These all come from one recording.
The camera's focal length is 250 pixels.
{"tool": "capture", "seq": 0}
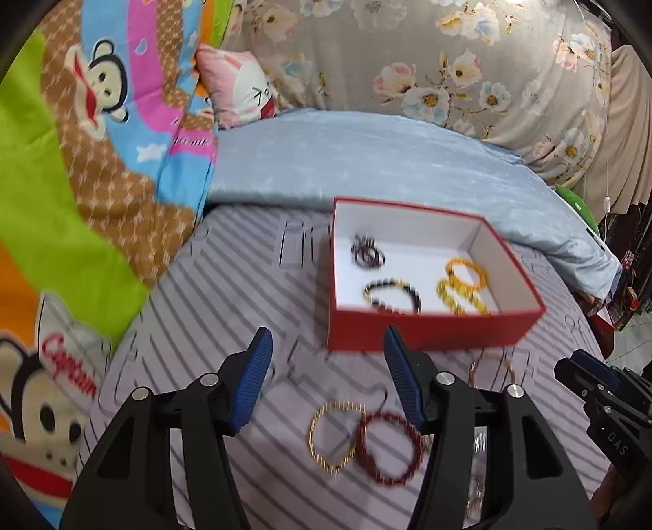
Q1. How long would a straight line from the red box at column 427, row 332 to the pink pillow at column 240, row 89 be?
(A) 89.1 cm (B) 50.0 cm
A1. A

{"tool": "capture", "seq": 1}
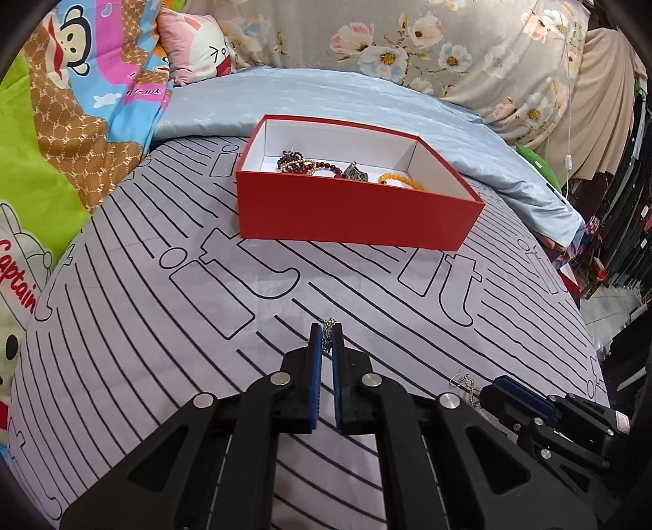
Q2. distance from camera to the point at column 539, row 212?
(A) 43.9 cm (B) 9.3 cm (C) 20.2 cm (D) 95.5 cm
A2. A

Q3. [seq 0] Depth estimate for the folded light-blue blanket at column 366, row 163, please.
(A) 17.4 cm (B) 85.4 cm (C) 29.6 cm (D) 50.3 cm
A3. D

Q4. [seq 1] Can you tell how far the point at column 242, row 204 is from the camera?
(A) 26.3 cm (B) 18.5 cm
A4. B

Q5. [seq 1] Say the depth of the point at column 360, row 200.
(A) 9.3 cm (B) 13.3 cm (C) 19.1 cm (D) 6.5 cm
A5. C

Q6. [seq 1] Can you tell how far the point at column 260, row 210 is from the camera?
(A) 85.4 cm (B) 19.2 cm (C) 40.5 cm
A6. B

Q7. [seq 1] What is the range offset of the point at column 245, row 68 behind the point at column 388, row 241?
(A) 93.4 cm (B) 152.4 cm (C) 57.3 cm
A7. C

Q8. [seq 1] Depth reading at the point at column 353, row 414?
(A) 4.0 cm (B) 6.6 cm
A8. B

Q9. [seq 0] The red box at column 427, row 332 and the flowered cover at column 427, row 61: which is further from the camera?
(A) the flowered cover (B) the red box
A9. A

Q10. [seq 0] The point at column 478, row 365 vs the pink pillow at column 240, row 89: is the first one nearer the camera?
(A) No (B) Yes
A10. B

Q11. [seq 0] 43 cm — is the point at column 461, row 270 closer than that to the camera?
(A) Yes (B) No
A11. A

